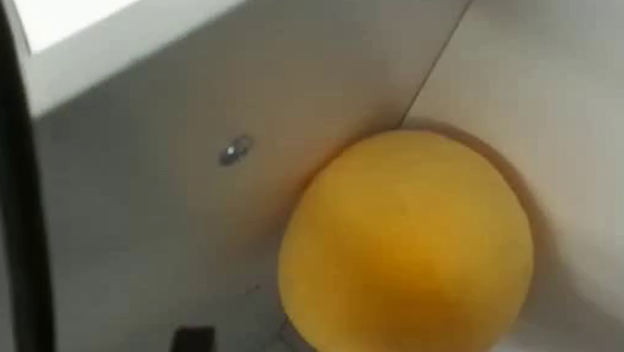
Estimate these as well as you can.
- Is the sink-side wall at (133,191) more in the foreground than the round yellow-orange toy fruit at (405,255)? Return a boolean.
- true
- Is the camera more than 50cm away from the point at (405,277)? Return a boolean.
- false
